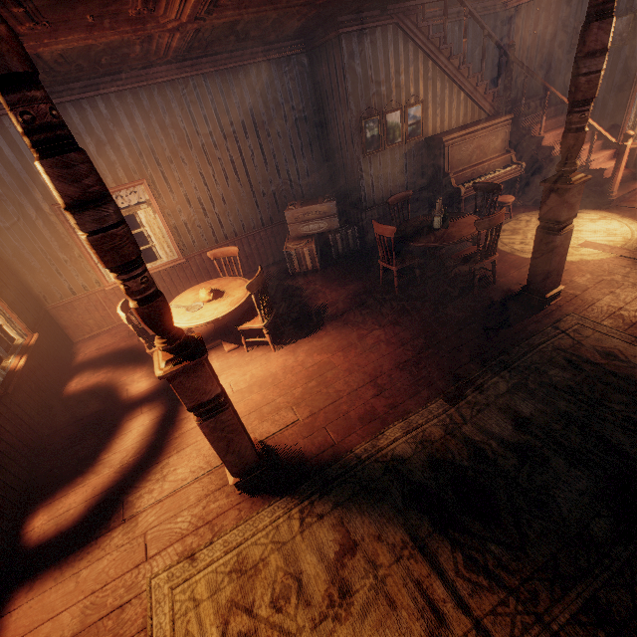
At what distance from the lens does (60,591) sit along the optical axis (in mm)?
2766

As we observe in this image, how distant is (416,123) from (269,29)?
3283 mm

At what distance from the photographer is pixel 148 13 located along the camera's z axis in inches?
117

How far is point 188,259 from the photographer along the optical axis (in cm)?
682

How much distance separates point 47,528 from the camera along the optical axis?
10.8 ft

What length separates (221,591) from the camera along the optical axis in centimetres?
250

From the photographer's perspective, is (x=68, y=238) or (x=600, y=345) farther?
(x=68, y=238)

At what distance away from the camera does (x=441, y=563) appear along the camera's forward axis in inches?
92.4

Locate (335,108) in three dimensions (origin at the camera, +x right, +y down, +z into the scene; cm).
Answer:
(34, -407, 619)

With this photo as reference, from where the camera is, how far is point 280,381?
4316 mm

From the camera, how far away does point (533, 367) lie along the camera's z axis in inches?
142

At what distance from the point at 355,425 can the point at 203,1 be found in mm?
4475

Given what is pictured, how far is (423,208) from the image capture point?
7500 millimetres

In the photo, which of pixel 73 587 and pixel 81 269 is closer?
pixel 73 587

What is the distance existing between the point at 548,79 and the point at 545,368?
7844 mm

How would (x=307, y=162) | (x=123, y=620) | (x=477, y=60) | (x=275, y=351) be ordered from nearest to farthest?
(x=123, y=620) < (x=275, y=351) < (x=307, y=162) < (x=477, y=60)

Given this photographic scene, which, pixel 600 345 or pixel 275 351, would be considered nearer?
pixel 600 345

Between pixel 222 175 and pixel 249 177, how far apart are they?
0.55 metres

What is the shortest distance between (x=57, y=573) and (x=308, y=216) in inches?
244

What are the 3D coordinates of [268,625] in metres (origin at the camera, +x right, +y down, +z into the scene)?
(-0.36, 2.19, 2.28)

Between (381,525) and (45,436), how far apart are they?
4641 mm

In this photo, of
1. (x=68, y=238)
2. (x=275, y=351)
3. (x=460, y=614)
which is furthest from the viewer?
(x=68, y=238)

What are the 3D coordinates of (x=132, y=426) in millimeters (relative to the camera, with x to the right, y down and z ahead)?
(-2454, 1428, 4211)
